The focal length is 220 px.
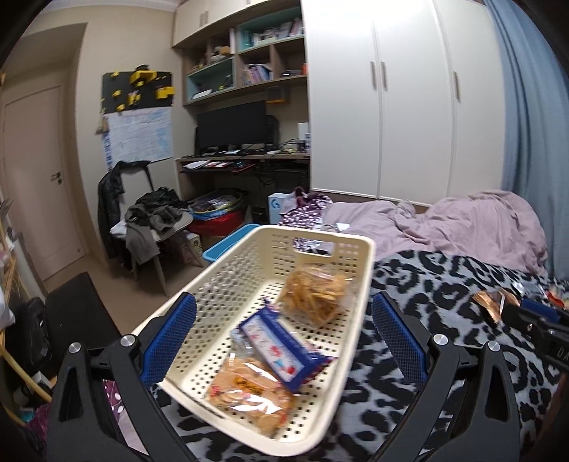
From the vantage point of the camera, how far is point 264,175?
1.722 meters

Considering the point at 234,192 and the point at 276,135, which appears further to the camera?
the point at 234,192

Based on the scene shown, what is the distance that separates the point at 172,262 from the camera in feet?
5.486

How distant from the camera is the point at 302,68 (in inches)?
52.70

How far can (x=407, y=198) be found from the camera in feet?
3.794

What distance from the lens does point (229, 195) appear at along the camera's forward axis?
5.987 feet

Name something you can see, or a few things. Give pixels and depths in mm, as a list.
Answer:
- cream perforated basket [227, 270]: 294 mm
- blue packet [280, 351]: 195 mm

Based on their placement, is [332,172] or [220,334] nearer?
[220,334]

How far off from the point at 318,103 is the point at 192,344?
1373 mm

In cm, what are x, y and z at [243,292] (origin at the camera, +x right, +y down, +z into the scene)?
(-6.1, 9.3, 33.1)

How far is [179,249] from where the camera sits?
1.603 metres

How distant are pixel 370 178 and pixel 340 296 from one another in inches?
44.82

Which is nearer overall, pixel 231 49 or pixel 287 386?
pixel 287 386

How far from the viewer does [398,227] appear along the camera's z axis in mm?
799

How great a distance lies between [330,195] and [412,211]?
55.4 centimetres

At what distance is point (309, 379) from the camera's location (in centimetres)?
17.2

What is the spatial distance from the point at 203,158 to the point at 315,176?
1.053 metres

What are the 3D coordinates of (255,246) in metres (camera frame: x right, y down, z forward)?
(-0.044, 0.022, 0.359)
